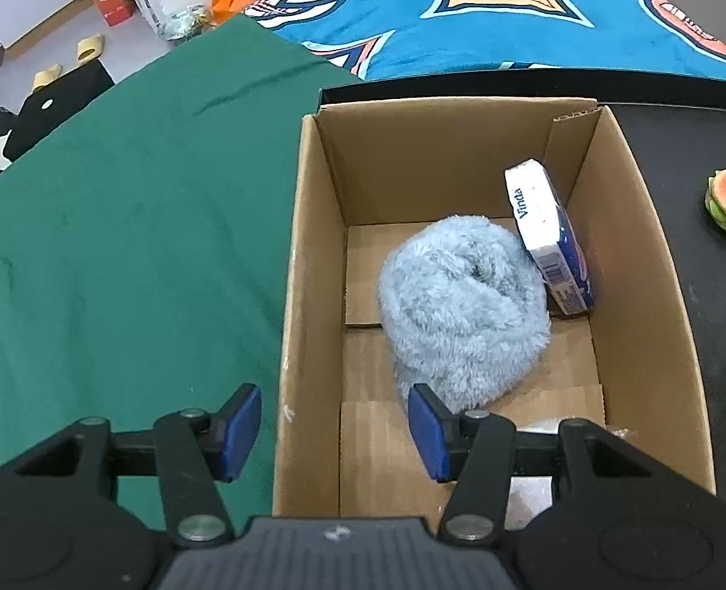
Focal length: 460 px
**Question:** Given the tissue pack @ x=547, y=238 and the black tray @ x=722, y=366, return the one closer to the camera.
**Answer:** The tissue pack.

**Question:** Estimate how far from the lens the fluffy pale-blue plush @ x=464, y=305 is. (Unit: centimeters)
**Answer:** 18.6 cm.

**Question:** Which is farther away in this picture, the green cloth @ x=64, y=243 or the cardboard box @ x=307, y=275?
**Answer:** The green cloth.

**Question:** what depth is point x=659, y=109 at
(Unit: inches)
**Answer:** 12.1 in.

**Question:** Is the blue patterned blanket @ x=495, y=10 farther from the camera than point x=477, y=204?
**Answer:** Yes.

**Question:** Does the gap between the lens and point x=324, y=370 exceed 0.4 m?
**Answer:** No.

